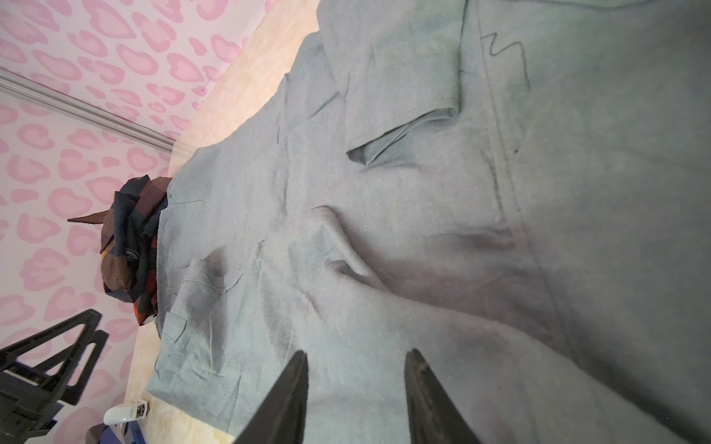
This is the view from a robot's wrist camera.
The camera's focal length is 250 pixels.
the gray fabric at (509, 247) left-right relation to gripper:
Right.
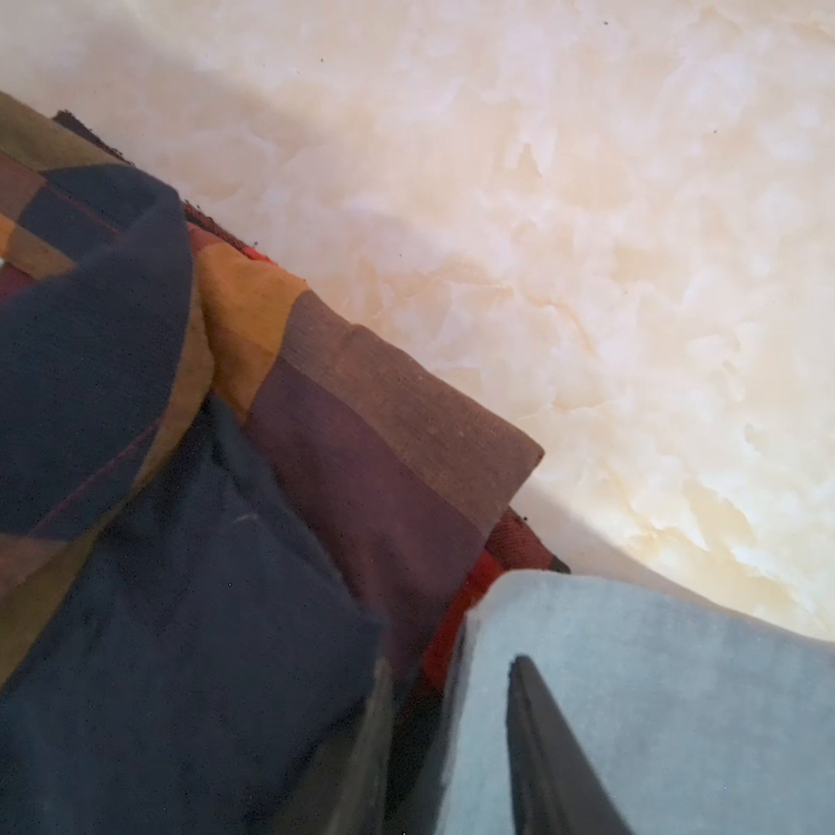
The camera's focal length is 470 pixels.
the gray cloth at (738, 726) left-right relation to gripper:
Right.
